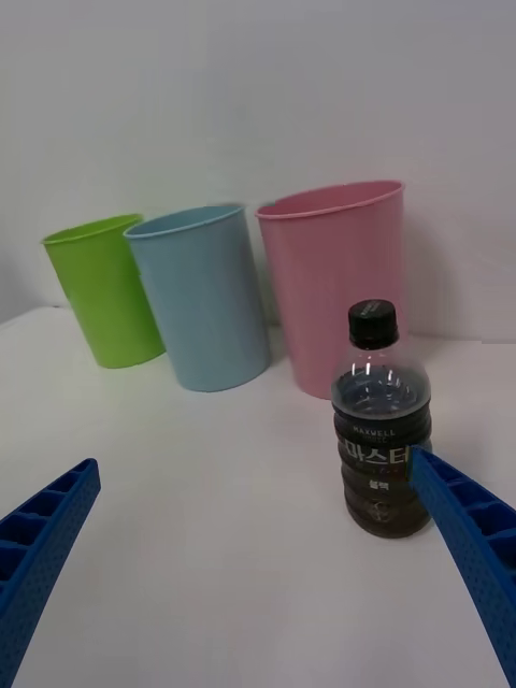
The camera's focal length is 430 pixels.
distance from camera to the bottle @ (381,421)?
approximately 0.272m

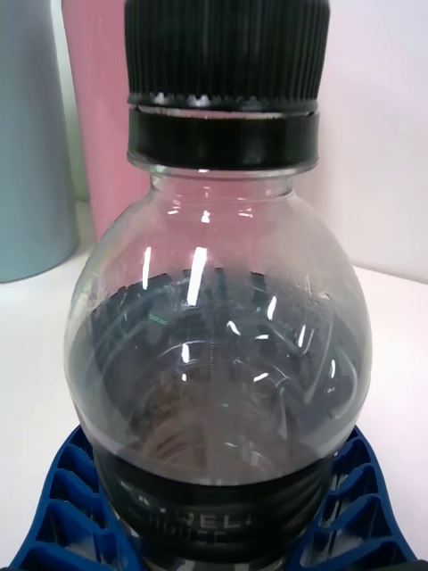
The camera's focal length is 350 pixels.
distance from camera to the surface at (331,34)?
approximately 0.286m

